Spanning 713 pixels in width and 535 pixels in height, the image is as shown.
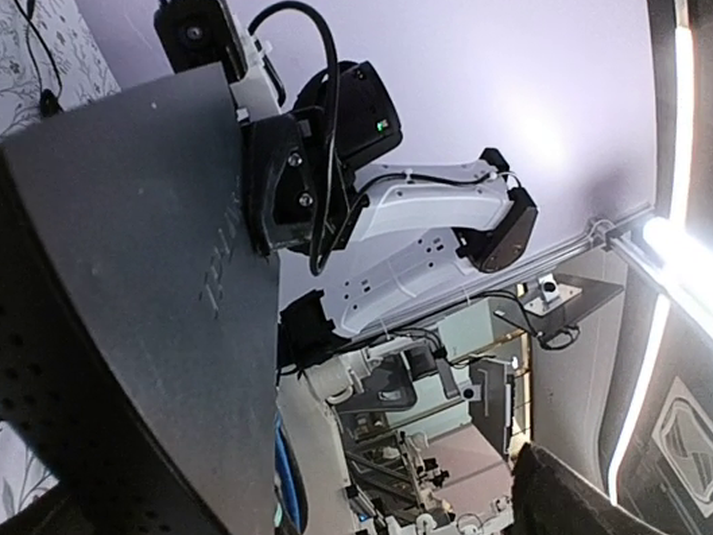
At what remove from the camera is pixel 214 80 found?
0.588 ft

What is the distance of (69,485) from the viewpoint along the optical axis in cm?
6.3

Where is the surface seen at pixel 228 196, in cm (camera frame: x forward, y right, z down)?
(15.4, -4.4, -2.5)

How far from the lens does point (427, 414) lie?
389.0 centimetres

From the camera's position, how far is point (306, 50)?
61.6 cm

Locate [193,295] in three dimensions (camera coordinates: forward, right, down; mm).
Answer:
(95, -35, 6)

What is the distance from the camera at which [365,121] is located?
0.308 m

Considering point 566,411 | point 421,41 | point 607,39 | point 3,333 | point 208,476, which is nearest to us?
point 3,333

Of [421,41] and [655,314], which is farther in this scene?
[655,314]

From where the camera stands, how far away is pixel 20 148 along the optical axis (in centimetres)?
4.2

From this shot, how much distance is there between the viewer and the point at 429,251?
0.549 m

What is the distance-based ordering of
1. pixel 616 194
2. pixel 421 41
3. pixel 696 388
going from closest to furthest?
pixel 421 41 → pixel 616 194 → pixel 696 388

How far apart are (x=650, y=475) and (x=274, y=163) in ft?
15.726

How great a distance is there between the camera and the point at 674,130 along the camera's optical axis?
195.9 centimetres

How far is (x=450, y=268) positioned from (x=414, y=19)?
0.388 m

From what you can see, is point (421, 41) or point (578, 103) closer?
point (421, 41)

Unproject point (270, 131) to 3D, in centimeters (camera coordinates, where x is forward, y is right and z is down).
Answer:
(21.5, -4.2, -6.6)

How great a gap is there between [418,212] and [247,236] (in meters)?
0.263

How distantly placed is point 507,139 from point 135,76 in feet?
2.067

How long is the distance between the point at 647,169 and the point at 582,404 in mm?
4326

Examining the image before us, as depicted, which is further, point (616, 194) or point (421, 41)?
point (616, 194)

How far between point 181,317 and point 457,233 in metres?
0.480

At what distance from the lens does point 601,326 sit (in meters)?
3.711
